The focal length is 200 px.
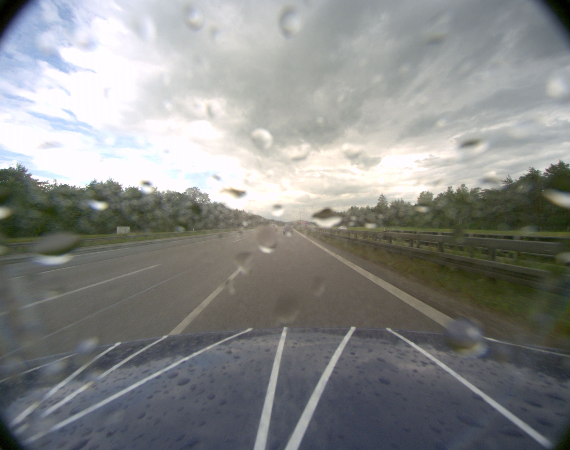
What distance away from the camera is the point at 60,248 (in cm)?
1801

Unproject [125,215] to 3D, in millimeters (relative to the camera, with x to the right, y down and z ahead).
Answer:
(-34033, -2586, 42285)

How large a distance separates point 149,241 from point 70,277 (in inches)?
827

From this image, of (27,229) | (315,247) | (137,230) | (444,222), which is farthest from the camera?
(444,222)

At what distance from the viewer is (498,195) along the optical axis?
47.2 meters

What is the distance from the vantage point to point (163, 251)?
1428 cm

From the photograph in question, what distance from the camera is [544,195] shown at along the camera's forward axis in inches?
1639

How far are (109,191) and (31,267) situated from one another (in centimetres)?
4005

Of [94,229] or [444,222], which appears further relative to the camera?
[444,222]

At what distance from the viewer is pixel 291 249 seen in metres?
13.6

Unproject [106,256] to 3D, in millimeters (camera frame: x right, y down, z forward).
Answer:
(-11348, 1817, 12623)

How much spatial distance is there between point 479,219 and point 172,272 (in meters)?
78.2

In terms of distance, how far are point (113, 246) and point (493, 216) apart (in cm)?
7430

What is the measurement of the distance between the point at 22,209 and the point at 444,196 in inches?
3595

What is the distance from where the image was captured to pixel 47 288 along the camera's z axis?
6.01 metres

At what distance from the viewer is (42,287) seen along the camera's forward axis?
5973 millimetres

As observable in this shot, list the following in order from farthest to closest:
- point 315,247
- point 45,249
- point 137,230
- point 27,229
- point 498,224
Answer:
1. point 498,224
2. point 137,230
3. point 27,229
4. point 45,249
5. point 315,247

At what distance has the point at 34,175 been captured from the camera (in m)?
37.5

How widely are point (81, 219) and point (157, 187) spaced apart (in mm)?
45756

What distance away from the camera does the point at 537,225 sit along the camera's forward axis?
130 feet

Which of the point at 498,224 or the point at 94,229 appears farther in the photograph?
the point at 498,224

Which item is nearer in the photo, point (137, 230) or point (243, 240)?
point (243, 240)

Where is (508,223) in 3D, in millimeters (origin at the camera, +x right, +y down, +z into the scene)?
(51397, -820, 46143)
